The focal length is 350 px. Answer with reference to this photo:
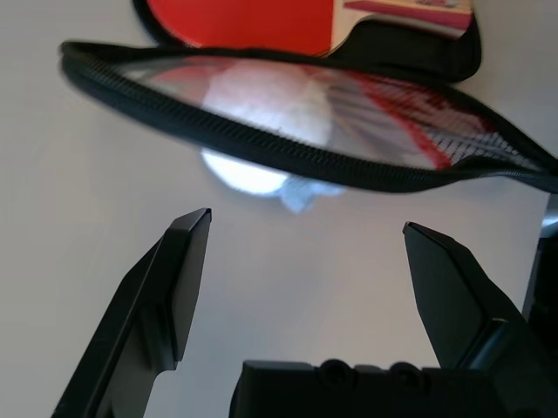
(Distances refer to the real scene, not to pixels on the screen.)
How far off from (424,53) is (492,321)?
27.3 cm

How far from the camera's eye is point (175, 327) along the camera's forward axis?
8.4 centimetres

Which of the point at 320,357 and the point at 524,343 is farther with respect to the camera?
the point at 320,357

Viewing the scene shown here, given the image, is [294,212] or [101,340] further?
[294,212]

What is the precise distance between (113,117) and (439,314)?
240 millimetres

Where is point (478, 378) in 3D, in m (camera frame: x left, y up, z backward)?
(-0.036, -0.030, -0.061)

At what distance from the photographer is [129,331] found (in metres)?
0.070

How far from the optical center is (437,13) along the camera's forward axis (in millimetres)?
285

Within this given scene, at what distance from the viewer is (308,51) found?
264 mm

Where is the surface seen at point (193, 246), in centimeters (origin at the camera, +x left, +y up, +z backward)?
(2.5, -1.0, -10.3)

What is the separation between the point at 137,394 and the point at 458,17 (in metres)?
0.345

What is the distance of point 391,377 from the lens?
6.0 cm

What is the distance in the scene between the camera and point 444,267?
98mm

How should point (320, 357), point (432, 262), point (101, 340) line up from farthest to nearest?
point (320, 357) > point (432, 262) > point (101, 340)

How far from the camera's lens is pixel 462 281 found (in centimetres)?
8.8

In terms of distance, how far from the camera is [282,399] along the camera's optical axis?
0.056 meters

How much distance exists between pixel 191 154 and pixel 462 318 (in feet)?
0.689

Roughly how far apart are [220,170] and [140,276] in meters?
0.171

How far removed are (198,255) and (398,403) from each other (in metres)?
0.072

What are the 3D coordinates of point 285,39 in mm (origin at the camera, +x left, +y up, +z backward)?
(-5, 131, -261)

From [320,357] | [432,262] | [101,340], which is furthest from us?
[320,357]

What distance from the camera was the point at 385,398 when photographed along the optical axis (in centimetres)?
5.7

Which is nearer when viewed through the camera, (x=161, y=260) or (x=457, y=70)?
(x=161, y=260)
